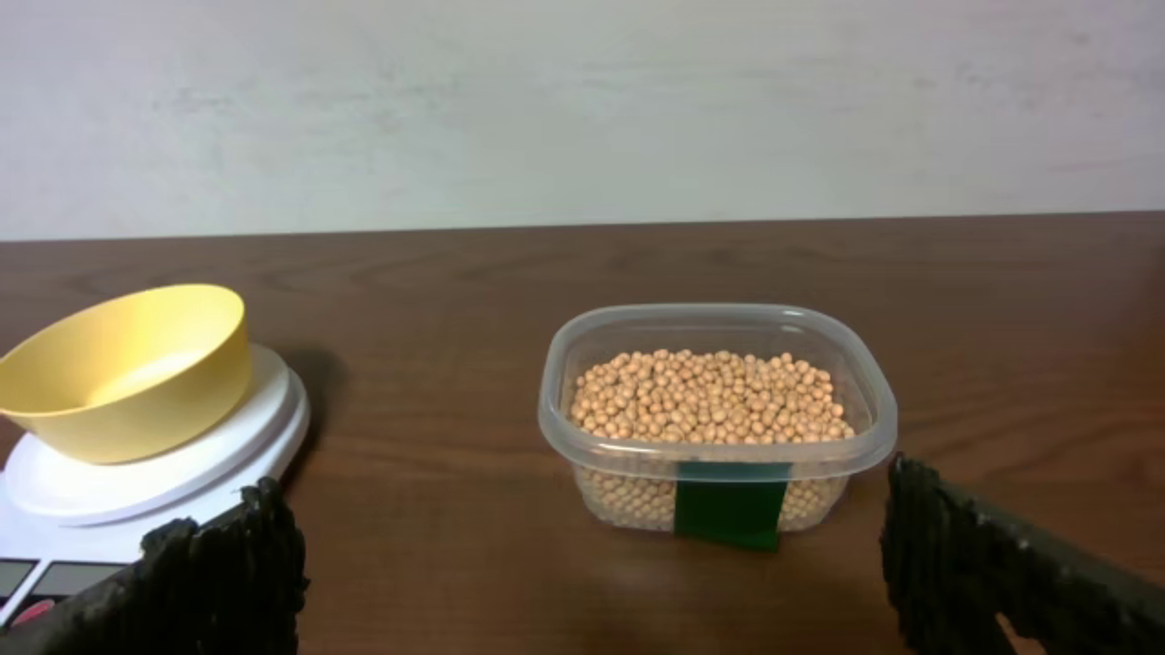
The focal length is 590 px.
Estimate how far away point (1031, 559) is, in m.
0.066
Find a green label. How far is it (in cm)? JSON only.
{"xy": [725, 510], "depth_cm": 26.4}
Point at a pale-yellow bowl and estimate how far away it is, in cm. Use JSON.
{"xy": [139, 406], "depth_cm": 27.6}
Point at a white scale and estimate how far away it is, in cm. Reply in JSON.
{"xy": [82, 508], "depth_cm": 28.9}
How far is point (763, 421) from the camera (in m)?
0.280
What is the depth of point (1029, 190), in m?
0.576
